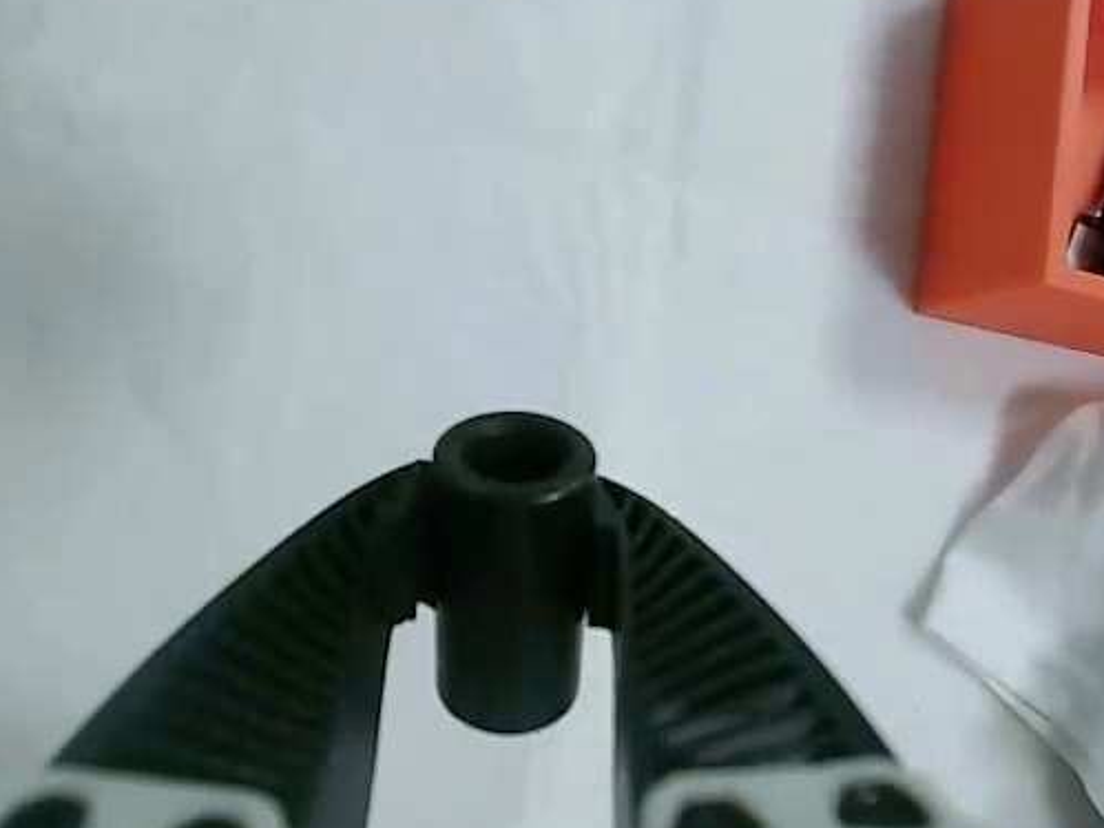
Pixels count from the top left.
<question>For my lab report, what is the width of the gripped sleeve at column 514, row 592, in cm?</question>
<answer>2.2</answer>
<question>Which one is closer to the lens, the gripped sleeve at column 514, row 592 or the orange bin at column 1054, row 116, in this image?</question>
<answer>gripped sleeve</answer>
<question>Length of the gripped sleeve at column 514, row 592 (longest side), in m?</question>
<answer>0.043</answer>
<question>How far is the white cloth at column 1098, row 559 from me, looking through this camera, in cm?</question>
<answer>26.1</answer>
